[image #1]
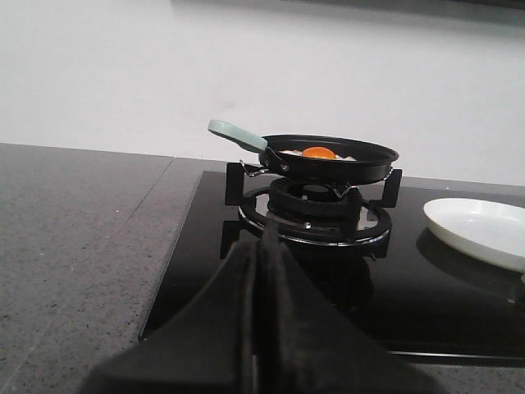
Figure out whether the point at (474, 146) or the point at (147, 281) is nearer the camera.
The point at (147, 281)
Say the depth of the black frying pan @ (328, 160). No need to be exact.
Approx. 390mm
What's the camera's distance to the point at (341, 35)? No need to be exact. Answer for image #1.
Approx. 686mm
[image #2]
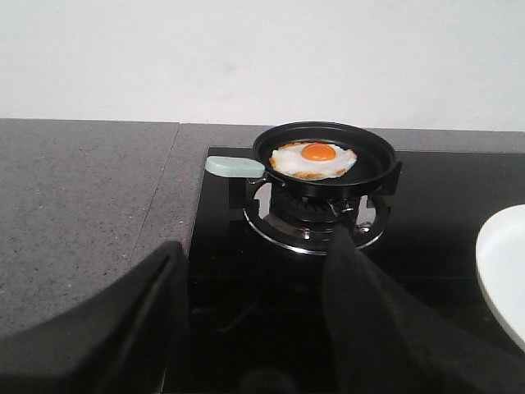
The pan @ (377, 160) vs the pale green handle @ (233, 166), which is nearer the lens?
The pale green handle
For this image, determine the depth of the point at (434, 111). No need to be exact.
Approx. 736mm
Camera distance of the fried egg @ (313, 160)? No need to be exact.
Approx. 470mm
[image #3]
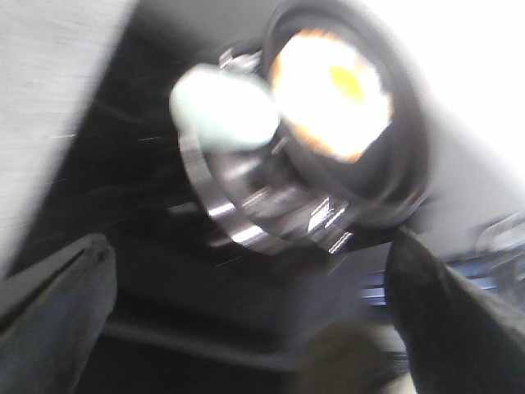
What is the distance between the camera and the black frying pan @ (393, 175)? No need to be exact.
Approx. 304mm
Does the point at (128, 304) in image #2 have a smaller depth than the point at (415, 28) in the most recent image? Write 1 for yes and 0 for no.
1
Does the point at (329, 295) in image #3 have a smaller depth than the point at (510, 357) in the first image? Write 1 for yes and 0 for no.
0
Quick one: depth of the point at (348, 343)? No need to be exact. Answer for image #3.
Approx. 327mm
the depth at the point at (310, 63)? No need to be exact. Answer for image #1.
Approx. 696mm
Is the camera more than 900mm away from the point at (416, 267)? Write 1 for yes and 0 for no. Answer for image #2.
0
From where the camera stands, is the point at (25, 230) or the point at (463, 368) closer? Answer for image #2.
The point at (463, 368)
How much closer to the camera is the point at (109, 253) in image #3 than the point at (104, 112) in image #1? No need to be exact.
607mm
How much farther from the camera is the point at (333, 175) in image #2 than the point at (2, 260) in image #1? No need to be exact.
112mm
